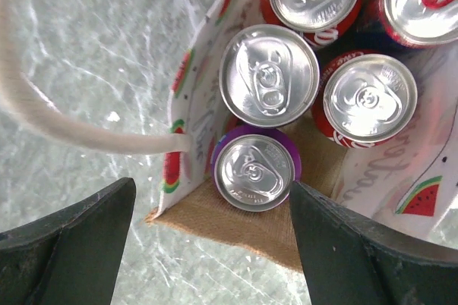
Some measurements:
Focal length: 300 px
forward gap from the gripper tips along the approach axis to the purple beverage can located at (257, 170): 0.04 m
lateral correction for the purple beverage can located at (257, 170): Right 0.03 m
